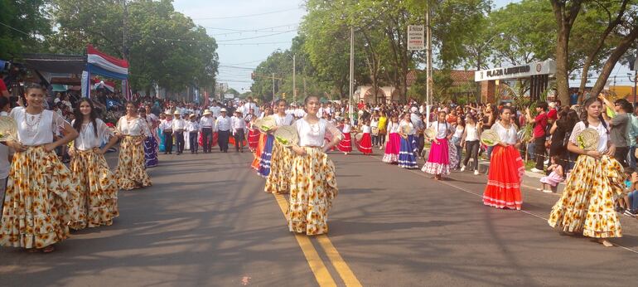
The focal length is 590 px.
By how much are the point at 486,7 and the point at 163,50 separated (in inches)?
1151

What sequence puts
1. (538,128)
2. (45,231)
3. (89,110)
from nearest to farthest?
(45,231)
(89,110)
(538,128)

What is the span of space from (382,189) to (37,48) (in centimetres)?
2834

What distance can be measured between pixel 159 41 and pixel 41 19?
20757mm

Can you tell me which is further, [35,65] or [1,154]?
[35,65]

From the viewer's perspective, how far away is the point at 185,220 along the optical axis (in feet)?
27.9

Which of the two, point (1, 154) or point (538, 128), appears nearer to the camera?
point (1, 154)

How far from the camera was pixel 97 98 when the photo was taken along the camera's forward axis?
2667 centimetres

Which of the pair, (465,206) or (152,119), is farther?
(152,119)

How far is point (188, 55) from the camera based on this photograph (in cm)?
5350

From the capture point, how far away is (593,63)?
43062 millimetres

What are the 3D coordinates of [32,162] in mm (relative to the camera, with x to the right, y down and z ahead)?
(-3261, 212, 6707)

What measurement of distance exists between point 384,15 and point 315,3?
7.46 metres

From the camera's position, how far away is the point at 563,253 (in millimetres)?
6656

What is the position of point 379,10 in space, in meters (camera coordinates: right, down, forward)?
(3.45, -7.53, 33.34)

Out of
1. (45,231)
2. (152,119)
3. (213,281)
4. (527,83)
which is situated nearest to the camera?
(213,281)

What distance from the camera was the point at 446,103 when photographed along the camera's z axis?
32906 millimetres

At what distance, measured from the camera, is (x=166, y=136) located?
72.3 ft

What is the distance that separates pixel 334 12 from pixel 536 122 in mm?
23745

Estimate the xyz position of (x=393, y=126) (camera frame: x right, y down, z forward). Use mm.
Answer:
(2426, -556, 19266)

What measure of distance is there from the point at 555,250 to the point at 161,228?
5.00m

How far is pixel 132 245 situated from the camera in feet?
22.8

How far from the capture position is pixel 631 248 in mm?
7020
